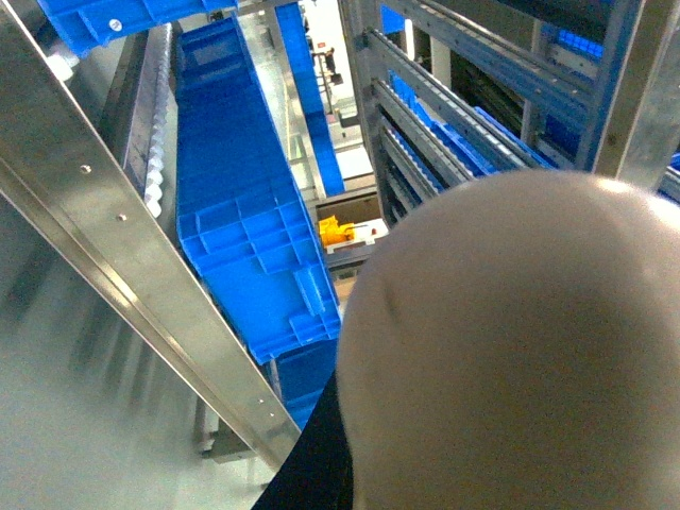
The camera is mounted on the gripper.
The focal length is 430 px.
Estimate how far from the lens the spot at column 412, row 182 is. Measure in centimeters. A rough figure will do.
That's 101 centimeters.
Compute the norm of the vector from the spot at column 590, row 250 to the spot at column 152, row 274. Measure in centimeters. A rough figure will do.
It comes to 47 centimeters.
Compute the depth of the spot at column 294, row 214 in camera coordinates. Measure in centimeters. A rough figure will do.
I'd estimate 55 centimeters.
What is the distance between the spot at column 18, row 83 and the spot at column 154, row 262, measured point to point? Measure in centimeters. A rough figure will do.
Around 20 centimeters, point to point.
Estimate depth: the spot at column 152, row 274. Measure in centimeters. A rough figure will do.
The camera is 46 centimeters from the spot at column 152, row 274.
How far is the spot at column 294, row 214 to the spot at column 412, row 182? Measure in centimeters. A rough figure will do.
approx 53 centimeters
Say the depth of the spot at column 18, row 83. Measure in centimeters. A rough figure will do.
It's roughly 31 centimeters from the lens.
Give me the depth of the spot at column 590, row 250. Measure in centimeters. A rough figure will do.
6 centimeters from the camera.
